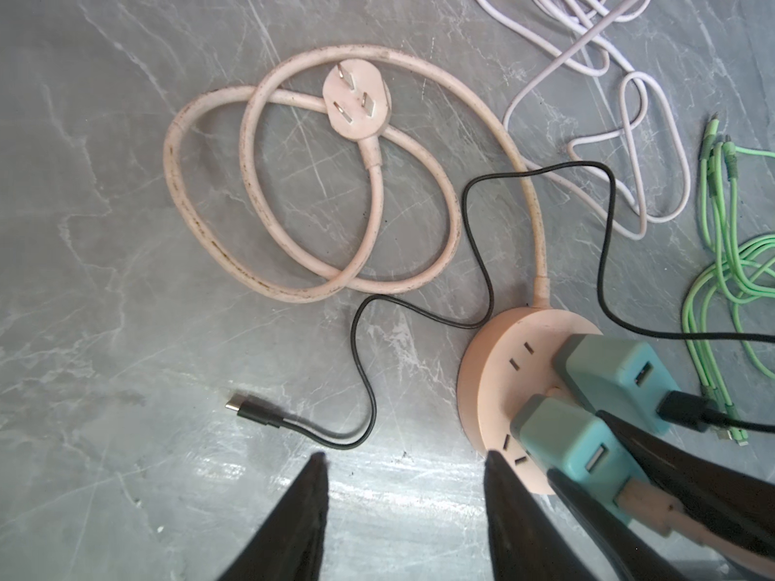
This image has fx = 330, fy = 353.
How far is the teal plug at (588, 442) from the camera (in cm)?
12.7
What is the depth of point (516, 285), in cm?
22.1
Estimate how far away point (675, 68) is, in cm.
26.6
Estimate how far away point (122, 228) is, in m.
0.167
